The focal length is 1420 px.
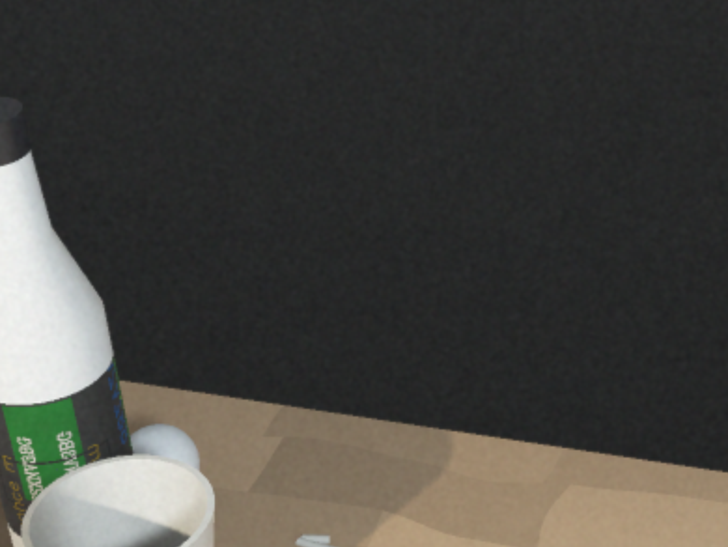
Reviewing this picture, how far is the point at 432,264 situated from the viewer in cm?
219.9

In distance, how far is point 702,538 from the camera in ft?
2.142

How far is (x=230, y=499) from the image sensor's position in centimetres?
70.7

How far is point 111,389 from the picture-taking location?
0.612 meters

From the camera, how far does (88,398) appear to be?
1.965 feet

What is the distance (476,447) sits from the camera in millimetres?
728

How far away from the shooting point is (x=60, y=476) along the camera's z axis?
60.8cm
